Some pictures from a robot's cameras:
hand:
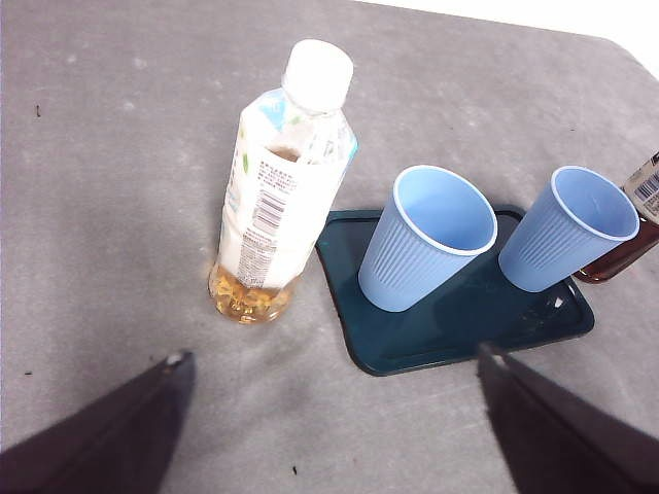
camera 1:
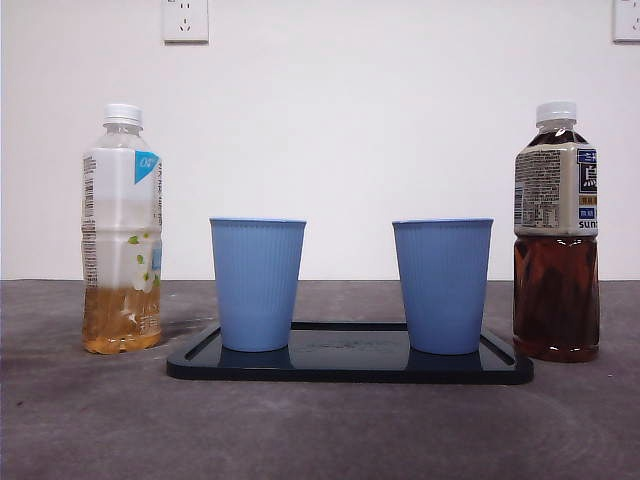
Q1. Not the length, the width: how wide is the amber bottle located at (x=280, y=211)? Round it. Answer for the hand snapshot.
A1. around 6 cm

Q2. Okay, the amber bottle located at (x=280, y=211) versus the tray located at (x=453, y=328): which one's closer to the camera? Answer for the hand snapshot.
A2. the amber bottle

